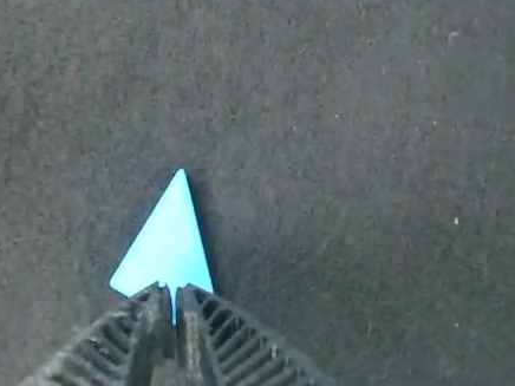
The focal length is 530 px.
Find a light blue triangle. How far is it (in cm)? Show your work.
Position in the image: (165, 248)
Edge pixels: (143, 226), (208, 266)
Size in pixels = √((208 - 143)² + (266 - 226)²) = 76 px
Real size ≈ 2.0 cm
Distance = focal length × real size / size in pixels = 530 × 2.0 / 76 = 13.9 cm
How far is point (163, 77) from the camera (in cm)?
14.4
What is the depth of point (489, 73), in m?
0.150
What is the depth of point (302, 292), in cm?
14.7
